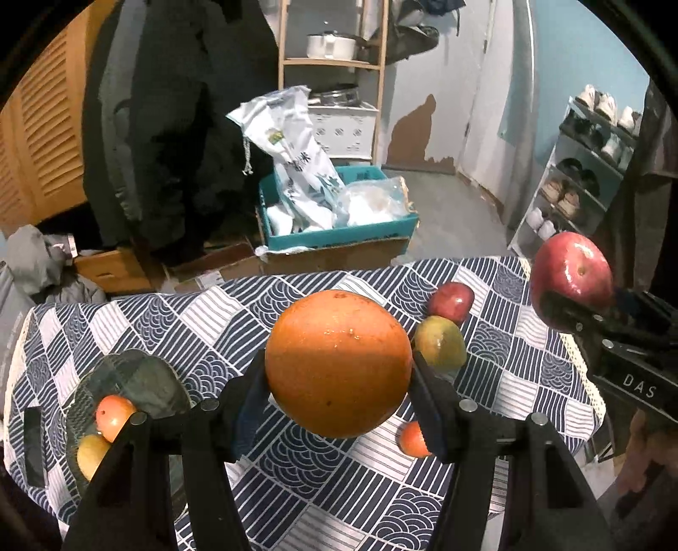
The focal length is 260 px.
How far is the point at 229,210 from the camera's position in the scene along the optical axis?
620 millimetres

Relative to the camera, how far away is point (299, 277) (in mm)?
389

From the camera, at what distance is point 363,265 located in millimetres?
638

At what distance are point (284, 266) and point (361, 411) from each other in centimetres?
50.5

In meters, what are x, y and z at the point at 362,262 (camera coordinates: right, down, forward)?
(0.063, -0.056, 0.628)

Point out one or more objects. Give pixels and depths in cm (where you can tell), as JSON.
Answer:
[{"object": "table", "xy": [296, 483], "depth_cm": 21.3}, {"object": "smaller red apple", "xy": [451, 301], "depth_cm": 33.7}, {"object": "dark glass plate", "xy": [140, 377]}, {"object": "orange-red fruit", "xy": [114, 416]}, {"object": "yellow-green mango", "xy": [440, 344], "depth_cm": 30.0}, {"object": "yellow fruit", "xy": [91, 456]}]

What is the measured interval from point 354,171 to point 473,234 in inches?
32.88

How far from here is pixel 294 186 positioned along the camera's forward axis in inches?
21.57

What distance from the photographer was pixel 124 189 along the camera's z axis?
421 mm

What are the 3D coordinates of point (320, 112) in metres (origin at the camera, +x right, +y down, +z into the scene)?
(-0.046, -0.478, 0.601)

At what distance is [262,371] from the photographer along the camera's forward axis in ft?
0.310

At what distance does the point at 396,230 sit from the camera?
589mm

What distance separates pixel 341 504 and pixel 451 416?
0.232 metres

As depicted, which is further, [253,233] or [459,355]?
[253,233]

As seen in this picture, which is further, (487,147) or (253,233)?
(487,147)

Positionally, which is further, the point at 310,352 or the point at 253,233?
the point at 253,233

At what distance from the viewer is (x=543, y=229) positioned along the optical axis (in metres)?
0.904

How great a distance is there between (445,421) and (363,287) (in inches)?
12.89
